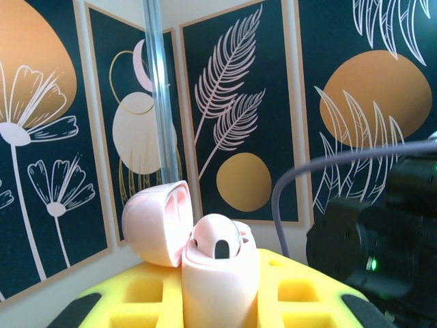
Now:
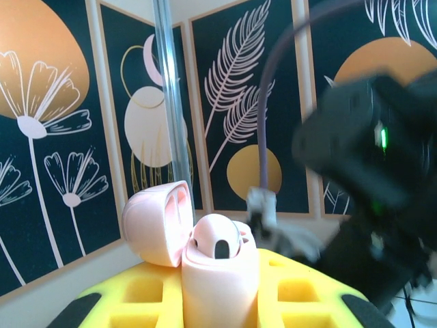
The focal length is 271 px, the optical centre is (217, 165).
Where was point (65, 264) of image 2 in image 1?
[48, 277]
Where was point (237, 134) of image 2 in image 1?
[227, 141]
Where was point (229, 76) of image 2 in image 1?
[219, 84]
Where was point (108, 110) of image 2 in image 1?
[95, 116]
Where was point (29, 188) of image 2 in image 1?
[11, 197]
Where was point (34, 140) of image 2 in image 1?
[17, 147]
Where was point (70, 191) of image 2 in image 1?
[55, 200]
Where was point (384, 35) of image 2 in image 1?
[372, 48]
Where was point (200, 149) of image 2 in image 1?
[189, 156]
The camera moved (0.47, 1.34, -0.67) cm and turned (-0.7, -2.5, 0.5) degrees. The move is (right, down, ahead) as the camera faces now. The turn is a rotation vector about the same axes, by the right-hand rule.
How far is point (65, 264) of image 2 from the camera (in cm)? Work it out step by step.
In image 1: (48, 277)
Lens distortion: small
Without the rotation = (48, 277) rotated by (0.7, 2.5, -0.5) degrees = (66, 272)
Disparity in y = 272 - 264 = 8 px, too small to triangulate
Depth by eye ≈ 57.9 cm
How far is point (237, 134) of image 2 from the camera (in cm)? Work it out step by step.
In image 1: (227, 141)
Lens distortion: small
Without the rotation = (227, 141) rotated by (0.7, 2.5, -0.5) degrees = (239, 137)
Disparity in y = 137 - 134 = 3 px, too small to triangulate
Depth by eye ≈ 82.4 cm
